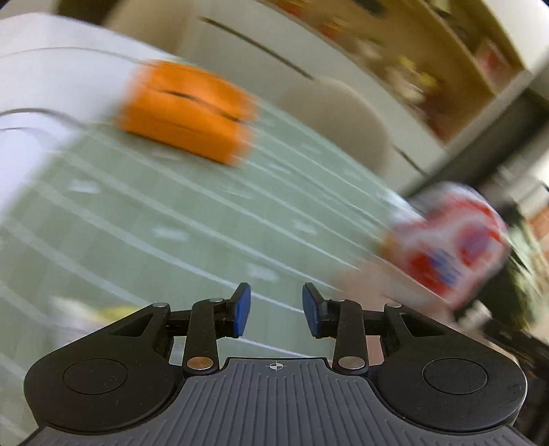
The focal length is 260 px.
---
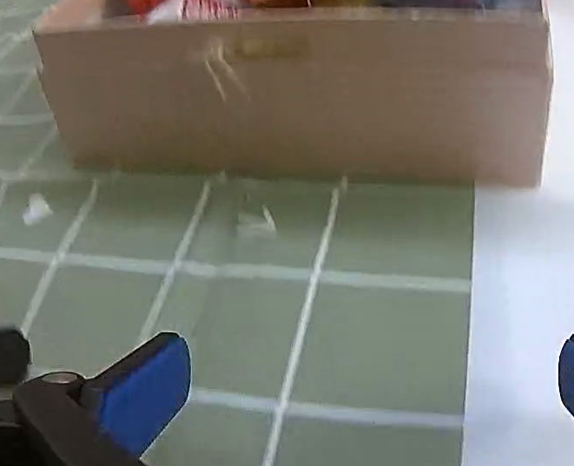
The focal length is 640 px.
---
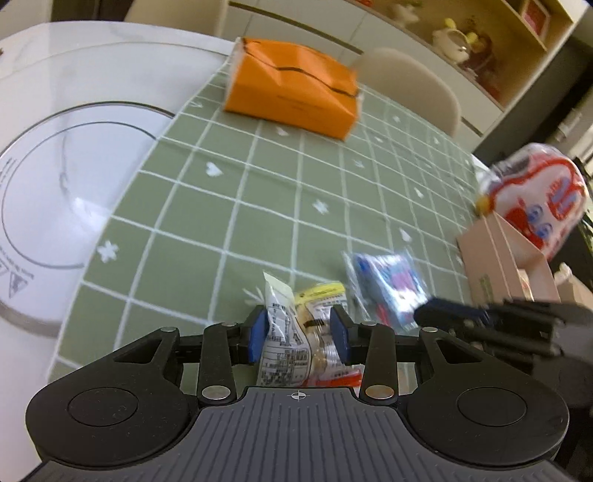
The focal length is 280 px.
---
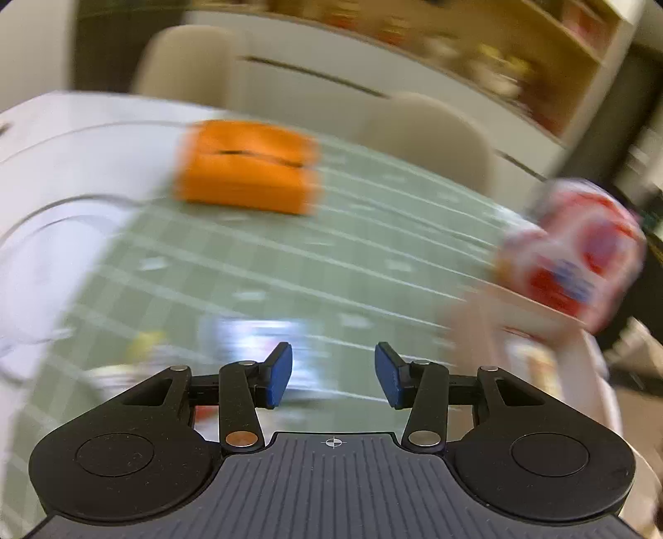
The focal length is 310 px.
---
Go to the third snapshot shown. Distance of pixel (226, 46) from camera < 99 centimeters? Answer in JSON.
{"answer": true}

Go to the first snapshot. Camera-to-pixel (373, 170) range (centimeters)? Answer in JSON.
{"answer_cm": 76.0}

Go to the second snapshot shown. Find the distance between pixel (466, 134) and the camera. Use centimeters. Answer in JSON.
{"answer_cm": 20.7}

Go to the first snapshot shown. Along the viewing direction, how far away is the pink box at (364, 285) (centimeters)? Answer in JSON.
{"answer_cm": 27.4}

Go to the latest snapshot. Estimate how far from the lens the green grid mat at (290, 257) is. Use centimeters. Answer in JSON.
{"answer_cm": 30.9}

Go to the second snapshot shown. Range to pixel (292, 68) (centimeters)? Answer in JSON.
{"answer_cm": 20.9}

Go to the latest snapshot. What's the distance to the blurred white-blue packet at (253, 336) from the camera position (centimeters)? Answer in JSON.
{"answer_cm": 23.9}

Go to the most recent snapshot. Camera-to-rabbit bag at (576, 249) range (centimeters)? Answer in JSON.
{"answer_cm": 29.2}

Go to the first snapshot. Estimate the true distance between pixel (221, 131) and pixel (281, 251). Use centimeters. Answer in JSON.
{"answer_cm": 15.3}

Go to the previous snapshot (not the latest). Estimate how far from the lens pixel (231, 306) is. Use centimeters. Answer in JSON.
{"answer_cm": 16.3}

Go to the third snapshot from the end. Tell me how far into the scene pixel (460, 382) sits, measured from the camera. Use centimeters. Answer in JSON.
{"answer_cm": 16.4}

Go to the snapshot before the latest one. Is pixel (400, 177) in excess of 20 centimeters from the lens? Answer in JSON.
{"answer": true}

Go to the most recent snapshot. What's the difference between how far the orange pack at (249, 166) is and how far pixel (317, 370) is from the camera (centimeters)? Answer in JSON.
{"answer_cm": 6.1}

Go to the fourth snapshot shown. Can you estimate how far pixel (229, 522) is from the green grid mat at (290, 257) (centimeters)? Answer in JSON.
{"answer_cm": 27.9}

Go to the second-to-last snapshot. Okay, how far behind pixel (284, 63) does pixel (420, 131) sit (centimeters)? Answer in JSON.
{"answer_cm": 21.1}

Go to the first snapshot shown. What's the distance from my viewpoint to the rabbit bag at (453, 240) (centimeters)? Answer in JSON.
{"answer_cm": 31.8}

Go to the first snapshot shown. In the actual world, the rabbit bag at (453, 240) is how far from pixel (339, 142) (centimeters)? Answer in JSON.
{"answer_cm": 51.0}

